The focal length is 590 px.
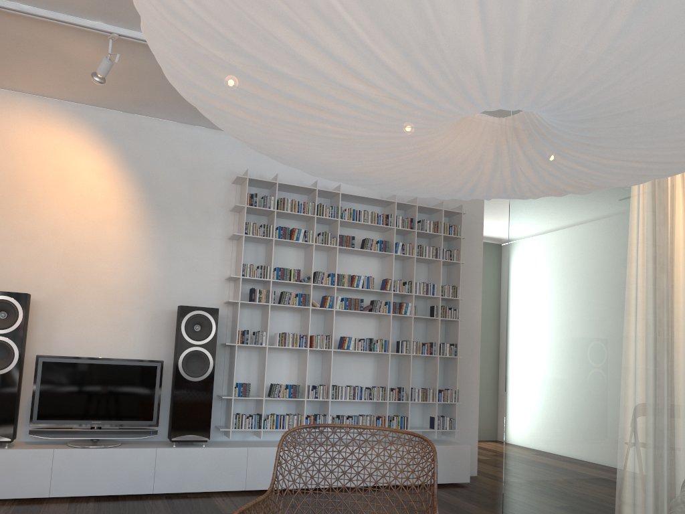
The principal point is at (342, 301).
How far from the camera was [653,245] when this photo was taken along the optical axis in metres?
2.22

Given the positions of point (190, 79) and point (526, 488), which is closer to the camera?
point (190, 79)

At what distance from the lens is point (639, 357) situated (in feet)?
7.35

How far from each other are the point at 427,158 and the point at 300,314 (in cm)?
364

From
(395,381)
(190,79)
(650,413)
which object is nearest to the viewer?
(190,79)

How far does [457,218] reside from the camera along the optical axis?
5.39m

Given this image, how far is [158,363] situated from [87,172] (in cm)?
151

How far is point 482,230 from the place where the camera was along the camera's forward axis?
5.67 metres

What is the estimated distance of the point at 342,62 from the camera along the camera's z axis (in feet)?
3.08

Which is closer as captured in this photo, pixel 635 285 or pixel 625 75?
pixel 625 75

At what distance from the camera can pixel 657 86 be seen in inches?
36.8

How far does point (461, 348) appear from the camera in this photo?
548 centimetres

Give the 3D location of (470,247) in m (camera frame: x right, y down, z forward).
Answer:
(1.21, -0.51, 5.60)

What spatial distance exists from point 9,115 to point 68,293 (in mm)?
1326

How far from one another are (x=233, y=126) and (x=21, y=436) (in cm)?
365

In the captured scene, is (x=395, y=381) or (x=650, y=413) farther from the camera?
(x=395, y=381)

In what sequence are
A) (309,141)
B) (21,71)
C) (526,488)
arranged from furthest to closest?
(21,71) → (526,488) → (309,141)

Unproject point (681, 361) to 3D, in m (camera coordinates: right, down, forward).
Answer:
(1.19, 0.21, 2.08)

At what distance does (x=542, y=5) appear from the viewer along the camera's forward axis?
0.78 m

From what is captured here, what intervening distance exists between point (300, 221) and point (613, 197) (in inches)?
116

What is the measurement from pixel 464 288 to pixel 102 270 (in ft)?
10.3

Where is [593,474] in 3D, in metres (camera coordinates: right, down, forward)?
(1.02, 0.70, 2.40)

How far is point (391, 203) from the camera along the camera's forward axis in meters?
5.12
